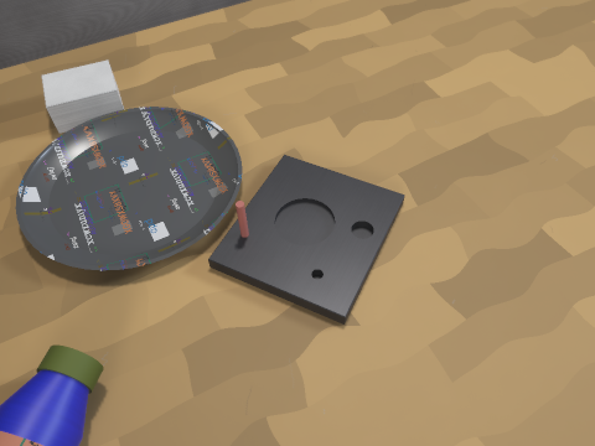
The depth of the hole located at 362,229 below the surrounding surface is 0.6 cm.
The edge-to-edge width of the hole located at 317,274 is 0.7 cm.
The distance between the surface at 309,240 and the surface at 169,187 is 11.5 cm.
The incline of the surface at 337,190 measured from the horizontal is 0 degrees.
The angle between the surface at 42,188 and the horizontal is 26 degrees.
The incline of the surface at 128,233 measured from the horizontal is 0 degrees.
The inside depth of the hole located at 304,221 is 0.4 cm.
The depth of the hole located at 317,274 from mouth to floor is 0.7 cm.
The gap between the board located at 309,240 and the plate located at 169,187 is 0.8 cm.
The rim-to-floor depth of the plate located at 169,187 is 0.9 cm.
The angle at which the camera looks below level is 52 degrees.
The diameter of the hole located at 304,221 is 4.1 cm.
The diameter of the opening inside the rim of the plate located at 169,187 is 15.4 cm.
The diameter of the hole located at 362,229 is 1.5 cm.
